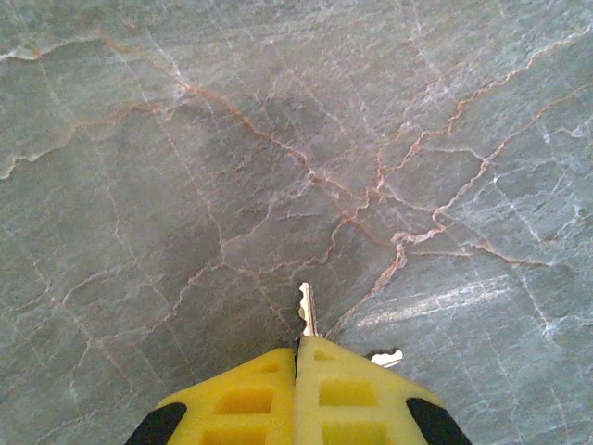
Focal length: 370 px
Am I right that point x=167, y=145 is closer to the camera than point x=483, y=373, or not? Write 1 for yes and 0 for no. 1
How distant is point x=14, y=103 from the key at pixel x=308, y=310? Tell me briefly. The distance of the key at pixel x=308, y=310 from point x=14, y=103 is about 86 millimetres.
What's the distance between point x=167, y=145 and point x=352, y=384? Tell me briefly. The Euclidean distance from point x=167, y=145 to point x=352, y=384 measures 67 millimetres.
